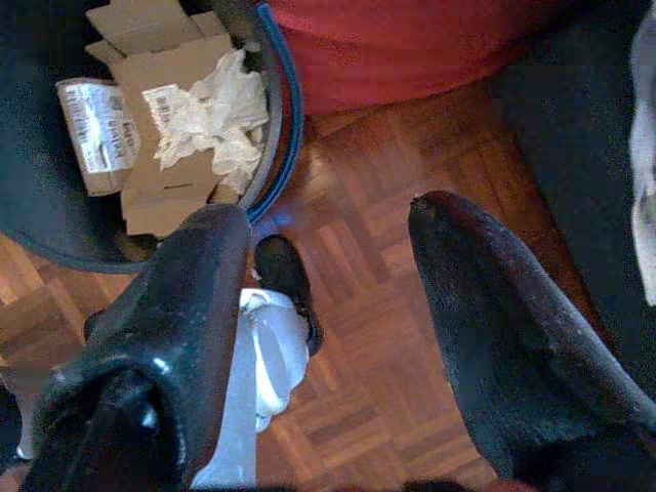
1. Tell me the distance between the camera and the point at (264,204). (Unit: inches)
17.5
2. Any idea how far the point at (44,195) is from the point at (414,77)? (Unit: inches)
17.3
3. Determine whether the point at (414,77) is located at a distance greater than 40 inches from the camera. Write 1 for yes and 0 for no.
0
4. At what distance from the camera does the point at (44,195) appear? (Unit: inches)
16.6
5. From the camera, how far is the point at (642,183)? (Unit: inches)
15.8
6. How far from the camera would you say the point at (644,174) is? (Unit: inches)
15.5
